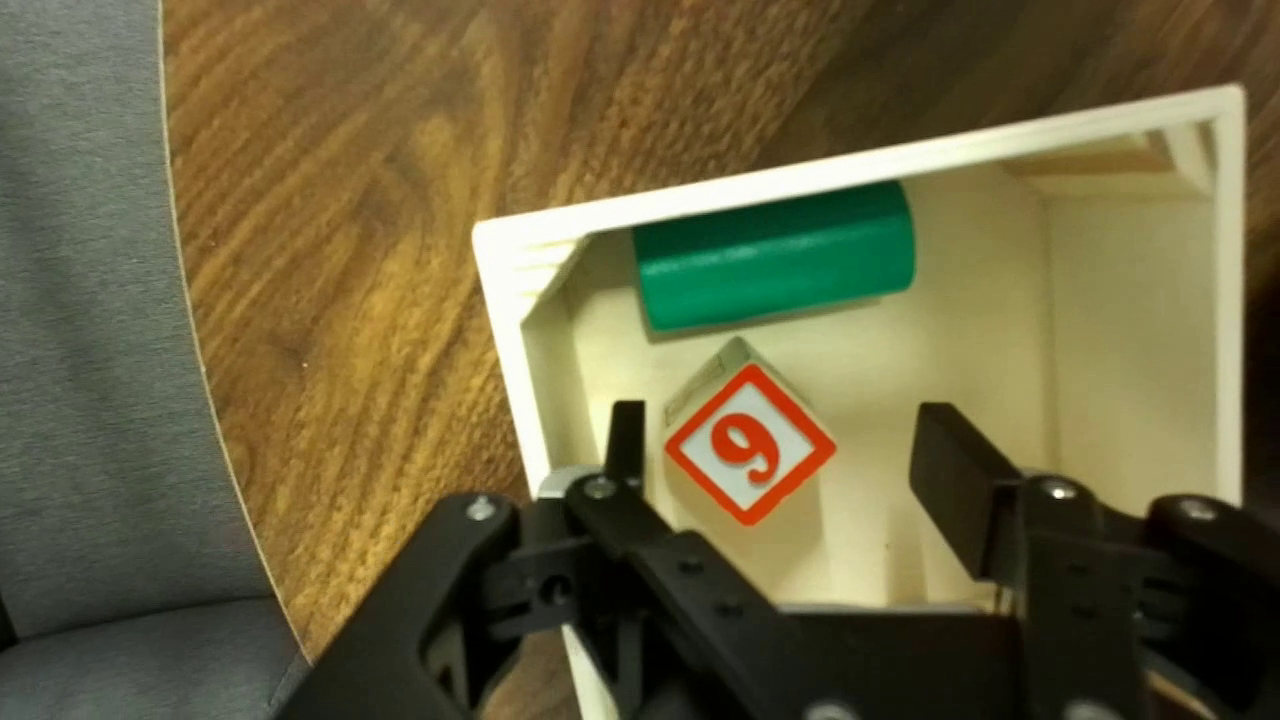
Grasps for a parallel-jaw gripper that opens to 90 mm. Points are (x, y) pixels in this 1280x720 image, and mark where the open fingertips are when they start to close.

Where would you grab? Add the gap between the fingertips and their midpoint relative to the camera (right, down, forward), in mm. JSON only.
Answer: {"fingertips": [[666, 349], [811, 485]], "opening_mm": 54, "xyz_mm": [25, 15, 193]}

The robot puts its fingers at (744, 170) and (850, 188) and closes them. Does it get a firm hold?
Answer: No

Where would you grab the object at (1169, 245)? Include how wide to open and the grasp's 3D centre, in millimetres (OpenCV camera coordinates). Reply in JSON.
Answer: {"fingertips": [[798, 115], [813, 237]], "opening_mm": 28, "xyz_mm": [38, -44, 173]}

